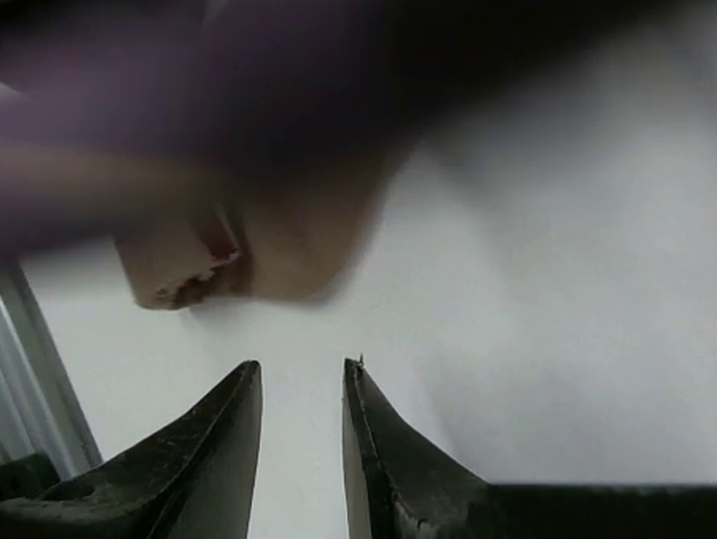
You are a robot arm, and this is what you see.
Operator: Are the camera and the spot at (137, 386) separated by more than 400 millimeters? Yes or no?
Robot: no
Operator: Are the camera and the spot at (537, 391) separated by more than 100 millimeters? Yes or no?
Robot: yes
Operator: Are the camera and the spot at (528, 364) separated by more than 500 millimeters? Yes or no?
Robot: no
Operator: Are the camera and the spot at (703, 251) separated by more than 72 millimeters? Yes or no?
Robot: yes
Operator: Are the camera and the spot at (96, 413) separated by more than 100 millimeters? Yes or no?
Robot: yes
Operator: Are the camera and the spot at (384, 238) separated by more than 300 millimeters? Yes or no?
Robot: no
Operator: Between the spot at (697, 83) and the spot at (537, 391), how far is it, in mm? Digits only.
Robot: 98
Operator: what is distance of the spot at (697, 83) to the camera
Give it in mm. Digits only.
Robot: 176
